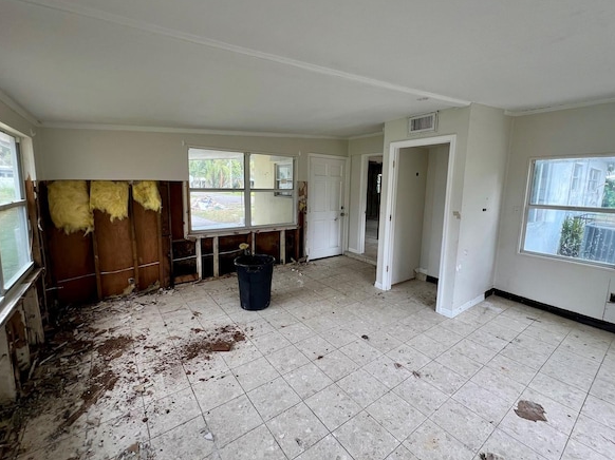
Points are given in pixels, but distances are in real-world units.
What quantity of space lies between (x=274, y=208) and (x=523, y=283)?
409cm

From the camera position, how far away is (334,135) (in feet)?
17.5

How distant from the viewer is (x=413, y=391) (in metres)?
2.26

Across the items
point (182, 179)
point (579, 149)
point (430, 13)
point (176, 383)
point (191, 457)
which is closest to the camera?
point (430, 13)

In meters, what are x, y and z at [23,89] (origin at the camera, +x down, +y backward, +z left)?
(-1.16, -2.34, 2.32)

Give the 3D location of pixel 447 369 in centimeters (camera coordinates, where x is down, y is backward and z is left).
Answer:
(124, -251, -125)

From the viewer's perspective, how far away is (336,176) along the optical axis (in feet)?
19.1

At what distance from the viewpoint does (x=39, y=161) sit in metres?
3.51

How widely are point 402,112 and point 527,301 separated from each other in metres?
3.02

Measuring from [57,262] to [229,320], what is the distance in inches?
89.3

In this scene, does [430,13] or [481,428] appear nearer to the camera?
[430,13]

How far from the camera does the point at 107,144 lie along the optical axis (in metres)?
3.92

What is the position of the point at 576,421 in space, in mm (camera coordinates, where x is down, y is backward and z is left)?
(1359, -1992, -1914)

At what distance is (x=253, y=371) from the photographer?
2.50 metres

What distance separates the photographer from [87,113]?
321 cm

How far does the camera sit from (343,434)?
6.22ft

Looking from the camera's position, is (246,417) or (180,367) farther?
(180,367)

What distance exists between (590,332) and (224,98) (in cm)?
467

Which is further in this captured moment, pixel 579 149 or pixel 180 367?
pixel 579 149

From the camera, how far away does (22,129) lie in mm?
3005

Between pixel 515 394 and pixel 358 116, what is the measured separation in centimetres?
324

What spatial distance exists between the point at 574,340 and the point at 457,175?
2134 millimetres

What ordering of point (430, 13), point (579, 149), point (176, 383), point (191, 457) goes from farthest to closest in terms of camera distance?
point (579, 149) → point (176, 383) → point (191, 457) → point (430, 13)
